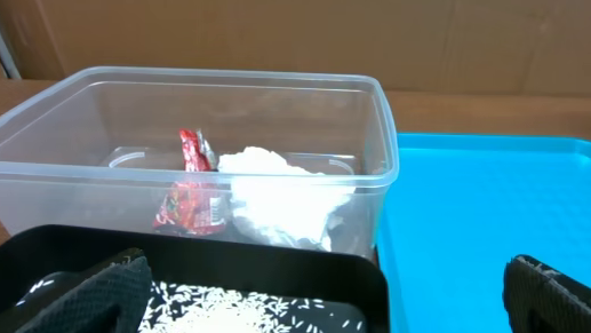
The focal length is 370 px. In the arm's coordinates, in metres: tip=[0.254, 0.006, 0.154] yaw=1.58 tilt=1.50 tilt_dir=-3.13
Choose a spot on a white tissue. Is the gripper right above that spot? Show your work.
White tissue: at (284, 206)
Spot straight below the gripper: below the image
Offset right in the image ≈ -0.027 m
Offset up in the image ≈ 0.133 m
Image right, in the arm's axes = (cos(yaw), sin(yaw)) = (cos(1.58), sin(1.58)) = (-0.009, 1.000)
Image up, in the arm's axes = (-sin(yaw), cos(yaw)) = (-1.000, -0.009)
Move = offset right × image right + offset up × image up = -0.027 × (-0.009, 1.000) + 0.133 × (-1.000, -0.009) = (-0.133, -0.028) m
New position = tip + move = (0.254, 0.006) + (-0.133, -0.028) = (0.121, -0.022) m
Distance to move = √((-0.133)² + (-0.028)²) = 0.136 m
Lined up (within 0.02 m)? 0.136 ≥ 0.02, so no
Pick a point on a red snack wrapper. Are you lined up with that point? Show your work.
Red snack wrapper: at (192, 206)
Spot straight below the gripper: below the image
Offset right in the image ≈ -0.091 m
Offset up in the image ≈ 0.134 m
Image right, in the arm's axes = (cos(yaw), sin(yaw)) = (cos(1.58), sin(1.58)) = (-0.009, 1.000)
Image up, in the arm's axes = (-sin(yaw), cos(yaw)) = (-1.000, -0.009)
Move = offset right × image right + offset up × image up = -0.091 × (-0.009, 1.000) + 0.134 × (-1.000, -0.009) = (-0.133, -0.092) m
New position = tip + move = (0.254, 0.006) + (-0.133, -0.092) = (0.121, -0.086) m
Distance to move = √((-0.133)² + (-0.092)²) = 0.162 m
Lined up (within 0.02 m)? 0.162 ≥ 0.02, so no
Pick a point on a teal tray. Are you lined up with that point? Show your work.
Teal tray: at (496, 198)
Spot straight below the gripper: below the image
Offset right in the image ≈ 0.179 m
Offset up in the image ≈ 0.234 m
Image right, in the arm's axes = (cos(yaw), sin(yaw)) = (cos(1.58), sin(1.58)) = (-0.009, 1.000)
Image up, in the arm's axes = (-sin(yaw), cos(yaw)) = (-1.000, -0.009)
Move = offset right × image right + offset up × image up = 0.179 × (-0.009, 1.000) + 0.234 × (-1.000, -0.009) = (-0.236, 0.177) m
New position = tip + move = (0.254, 0.006) + (-0.236, 0.177) = (0.018, 0.183) m
Distance to move = √((-0.236)² + 0.177²) = 0.295 m
Lined up (within 0.02 m)? 0.295 ≥ 0.02, so no
